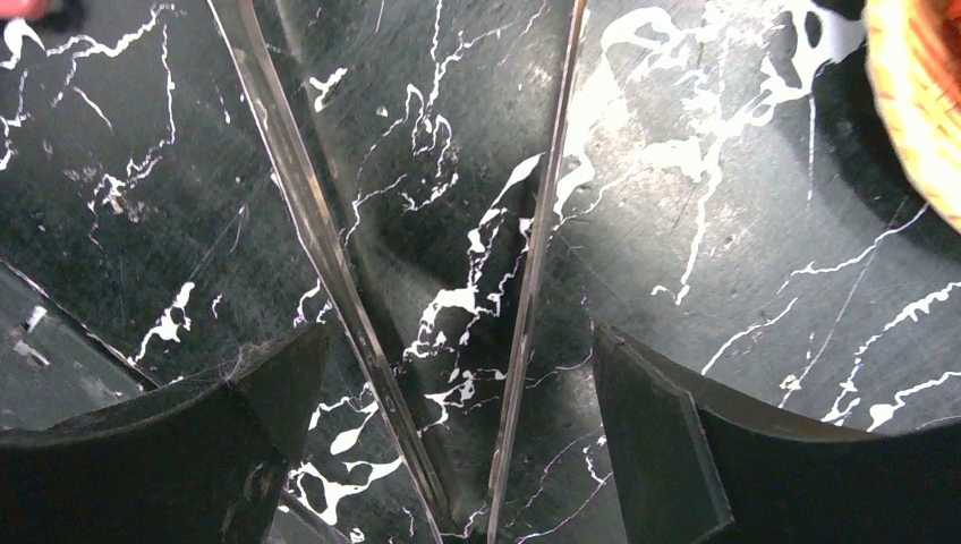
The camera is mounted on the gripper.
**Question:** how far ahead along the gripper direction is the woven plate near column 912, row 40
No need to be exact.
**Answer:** 0.04 metres

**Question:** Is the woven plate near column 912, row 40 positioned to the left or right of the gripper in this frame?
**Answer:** right

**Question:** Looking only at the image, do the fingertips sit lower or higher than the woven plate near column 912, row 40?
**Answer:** lower

